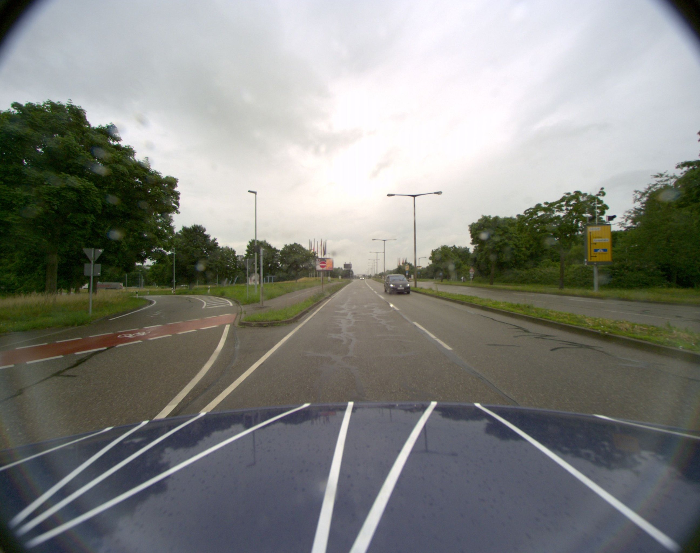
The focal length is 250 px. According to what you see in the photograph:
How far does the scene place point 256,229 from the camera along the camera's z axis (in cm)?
1987

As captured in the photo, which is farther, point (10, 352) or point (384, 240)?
point (384, 240)

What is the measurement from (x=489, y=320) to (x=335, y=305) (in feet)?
27.7

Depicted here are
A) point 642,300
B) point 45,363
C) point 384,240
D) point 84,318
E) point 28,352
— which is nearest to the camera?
point 45,363

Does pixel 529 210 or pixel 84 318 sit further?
pixel 529 210

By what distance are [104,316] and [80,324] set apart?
2647 millimetres

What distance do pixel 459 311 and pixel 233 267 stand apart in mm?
72932

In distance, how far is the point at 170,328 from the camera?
9.41 meters

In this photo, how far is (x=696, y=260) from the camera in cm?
1953

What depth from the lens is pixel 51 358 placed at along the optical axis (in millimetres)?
6014

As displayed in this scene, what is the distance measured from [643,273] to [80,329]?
3930cm

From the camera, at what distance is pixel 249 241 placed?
239 ft

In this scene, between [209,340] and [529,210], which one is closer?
[209,340]

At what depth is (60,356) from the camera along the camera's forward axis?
20.3ft

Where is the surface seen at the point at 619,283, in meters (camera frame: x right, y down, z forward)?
(25.10, 0.41, 22.98)

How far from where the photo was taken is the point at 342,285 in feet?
126

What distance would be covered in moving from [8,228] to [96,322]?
4.96m

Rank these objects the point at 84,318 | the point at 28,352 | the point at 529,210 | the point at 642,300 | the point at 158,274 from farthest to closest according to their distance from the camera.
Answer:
the point at 158,274 > the point at 529,210 > the point at 642,300 > the point at 84,318 > the point at 28,352

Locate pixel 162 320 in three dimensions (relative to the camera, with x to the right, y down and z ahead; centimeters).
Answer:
(-886, 193, 1155)

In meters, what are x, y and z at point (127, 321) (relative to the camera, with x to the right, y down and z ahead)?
(-10.67, 2.01, 11.74)

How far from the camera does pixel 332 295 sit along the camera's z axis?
21939 millimetres

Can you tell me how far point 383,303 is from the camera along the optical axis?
1433 centimetres

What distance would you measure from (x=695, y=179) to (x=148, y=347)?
78.0 ft
